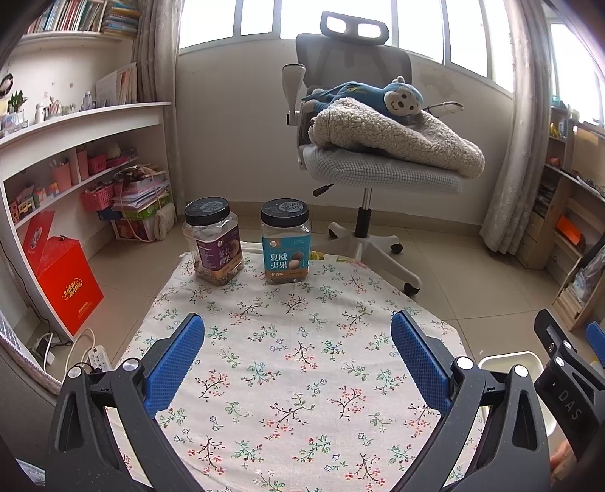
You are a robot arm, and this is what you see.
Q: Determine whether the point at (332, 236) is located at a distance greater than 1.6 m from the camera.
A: No
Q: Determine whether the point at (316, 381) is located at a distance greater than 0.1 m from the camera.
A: Yes
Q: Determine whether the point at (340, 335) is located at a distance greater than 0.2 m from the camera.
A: Yes
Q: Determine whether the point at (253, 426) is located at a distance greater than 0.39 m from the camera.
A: No
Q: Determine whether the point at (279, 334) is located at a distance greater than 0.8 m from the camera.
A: No
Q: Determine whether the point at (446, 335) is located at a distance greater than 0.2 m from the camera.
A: Yes
